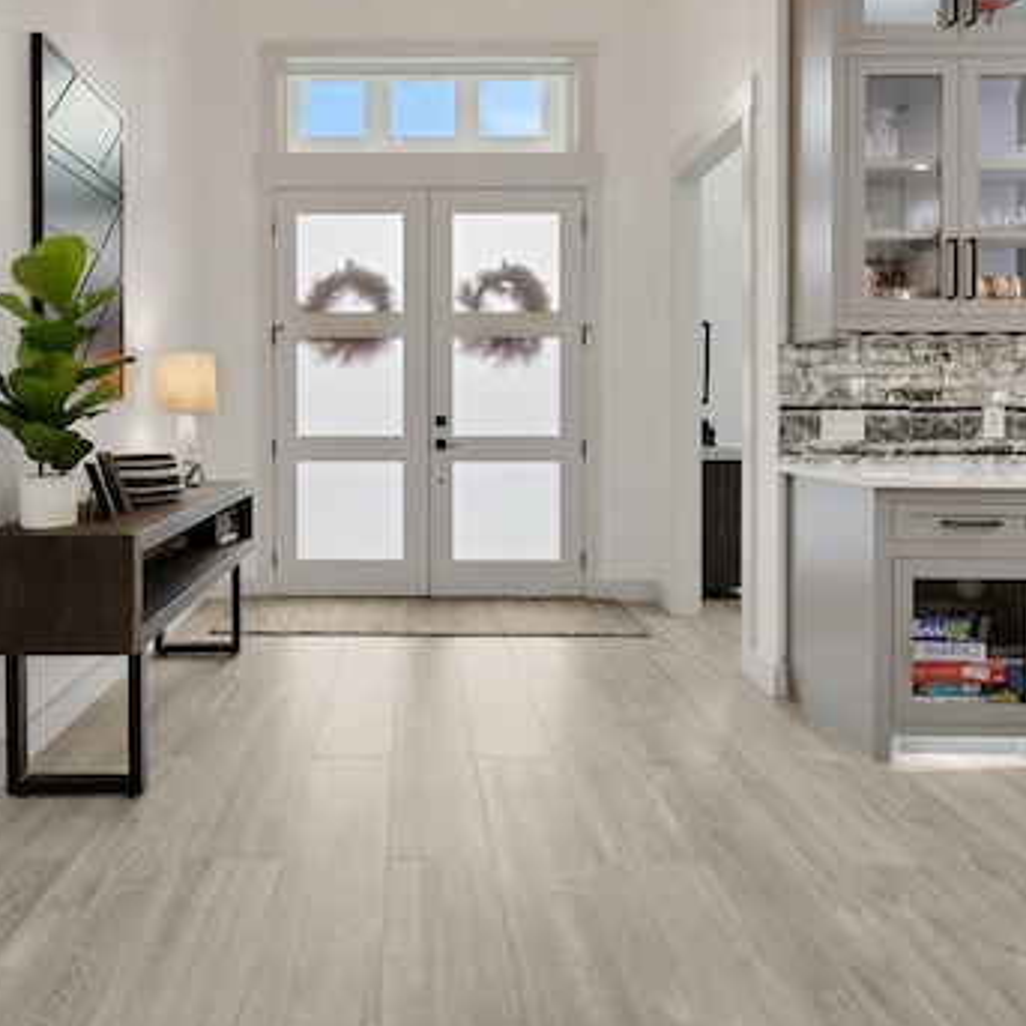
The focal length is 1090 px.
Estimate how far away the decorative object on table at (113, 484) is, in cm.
344.3
